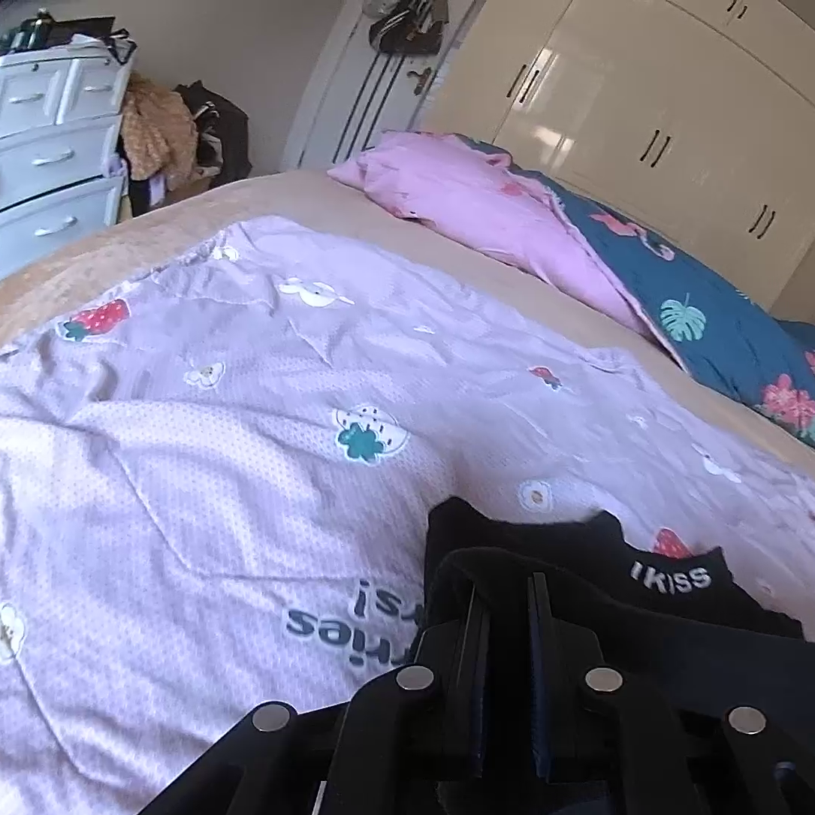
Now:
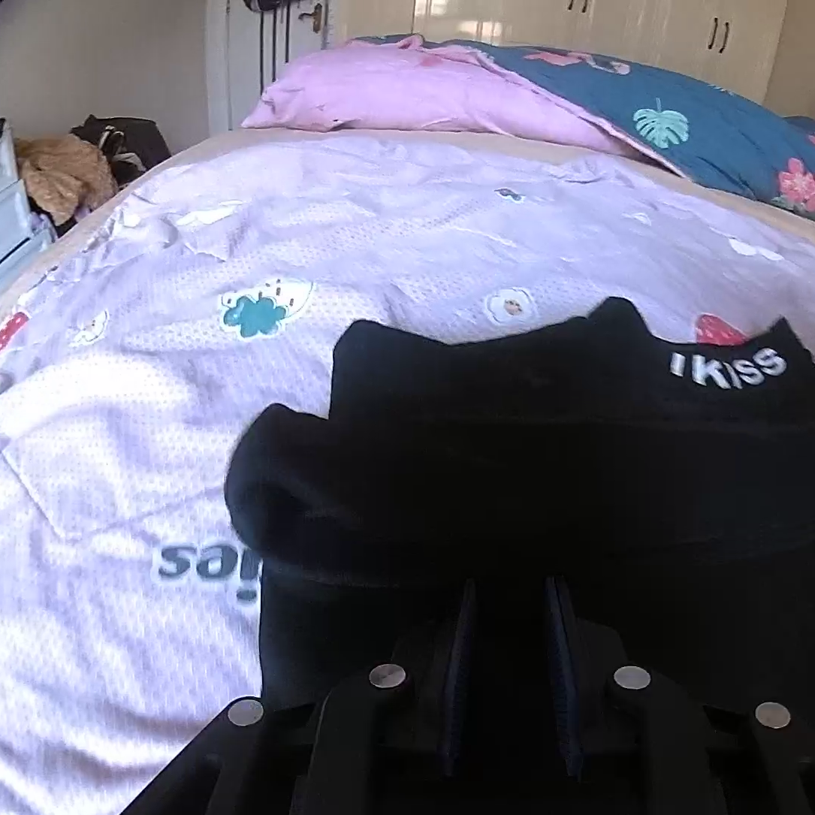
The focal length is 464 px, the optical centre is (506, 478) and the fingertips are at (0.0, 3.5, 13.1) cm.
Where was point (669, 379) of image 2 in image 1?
[628, 580]
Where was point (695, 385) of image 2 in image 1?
[644, 588]
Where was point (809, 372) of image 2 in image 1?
[726, 589]
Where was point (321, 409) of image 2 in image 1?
[408, 545]
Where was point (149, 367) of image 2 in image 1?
[280, 457]
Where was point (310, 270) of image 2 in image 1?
[397, 408]
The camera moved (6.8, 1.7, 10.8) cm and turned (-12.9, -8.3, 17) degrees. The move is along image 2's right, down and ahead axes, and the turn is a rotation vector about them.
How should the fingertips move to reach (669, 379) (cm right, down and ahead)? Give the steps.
Match in image 1: (628, 580)
Lens distortion: too large to triangulate
Estimated depth ≈ 23.5 cm
Right of the camera ≈ 8.8 cm
Down from the camera ≈ -5.3 cm
From the fingertips = (right, down, depth) - fingertips = (8.8, -5.3, 23.5) - (0.0, 3.5, 13.1) = (8.8, -8.8, 10.4) cm
Would closing now pinch that exact spot? no
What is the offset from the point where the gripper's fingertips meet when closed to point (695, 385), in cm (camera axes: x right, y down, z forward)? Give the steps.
Match in image 1: (644, 588)
Lens distortion: too large to triangulate
Estimated depth ≈ 23.6 cm
Right of the camera ≈ 10.4 cm
Down from the camera ≈ -5.1 cm
From the fingertips = (right, down, depth) - fingertips = (10.4, -5.1, 23.6) - (0.0, 3.5, 13.1) = (10.4, -8.6, 10.5) cm
Would closing now pinch that exact spot? no
